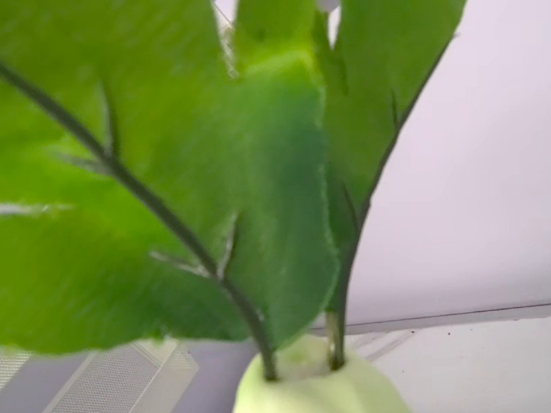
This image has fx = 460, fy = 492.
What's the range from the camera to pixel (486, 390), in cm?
43.6 cm

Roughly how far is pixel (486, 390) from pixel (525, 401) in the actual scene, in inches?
1.7 in

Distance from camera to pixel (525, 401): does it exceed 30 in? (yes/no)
No

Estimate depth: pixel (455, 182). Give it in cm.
44.0 cm

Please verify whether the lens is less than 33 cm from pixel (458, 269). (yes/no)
No

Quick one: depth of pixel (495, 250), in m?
0.466 m

